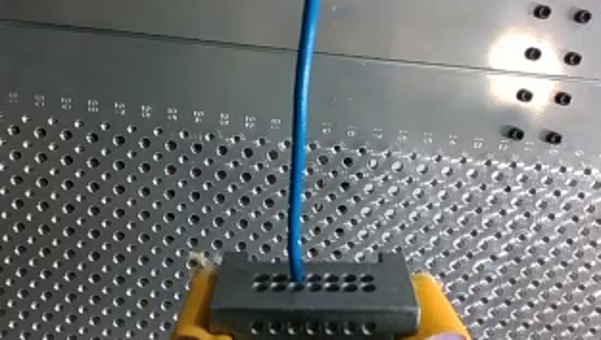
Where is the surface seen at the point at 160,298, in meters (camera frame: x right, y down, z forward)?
(-0.119, 0.109, 0.488)

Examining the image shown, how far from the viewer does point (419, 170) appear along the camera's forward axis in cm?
46.3

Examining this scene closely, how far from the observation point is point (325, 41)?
17.12 inches

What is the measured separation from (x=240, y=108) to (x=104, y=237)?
15.6 cm

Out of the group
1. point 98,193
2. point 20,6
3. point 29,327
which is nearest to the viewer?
point 20,6

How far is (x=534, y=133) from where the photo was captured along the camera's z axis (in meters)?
0.45

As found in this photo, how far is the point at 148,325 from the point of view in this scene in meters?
0.49

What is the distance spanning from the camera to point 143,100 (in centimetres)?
44.7

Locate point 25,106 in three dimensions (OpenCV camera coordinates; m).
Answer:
(-0.209, -0.048, 0.448)

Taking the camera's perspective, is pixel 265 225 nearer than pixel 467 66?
No

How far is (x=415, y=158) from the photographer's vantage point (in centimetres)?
45.7

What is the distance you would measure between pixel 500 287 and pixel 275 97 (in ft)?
0.81

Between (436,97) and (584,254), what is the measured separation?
0.19 meters

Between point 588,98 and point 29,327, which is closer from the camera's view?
point 588,98

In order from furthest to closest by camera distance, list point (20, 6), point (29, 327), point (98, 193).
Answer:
point (29, 327) → point (98, 193) → point (20, 6)

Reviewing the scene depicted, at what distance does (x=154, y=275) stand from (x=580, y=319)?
36.8cm

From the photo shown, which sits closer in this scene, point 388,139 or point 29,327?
point 388,139

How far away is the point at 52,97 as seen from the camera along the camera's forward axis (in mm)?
446

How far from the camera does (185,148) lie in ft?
1.50

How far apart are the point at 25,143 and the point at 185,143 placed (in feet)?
0.40

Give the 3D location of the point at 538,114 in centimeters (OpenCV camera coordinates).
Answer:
(18.3, -4.3, 44.8)

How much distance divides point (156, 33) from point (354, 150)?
17.2cm

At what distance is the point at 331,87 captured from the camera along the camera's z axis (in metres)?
0.44
